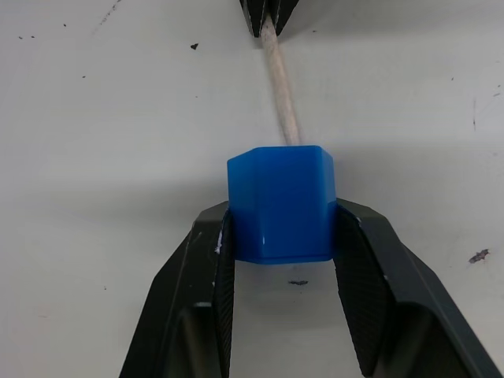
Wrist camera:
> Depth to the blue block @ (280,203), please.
Roughly 3.1in from the viewpoint.
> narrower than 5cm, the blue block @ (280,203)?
Yes.
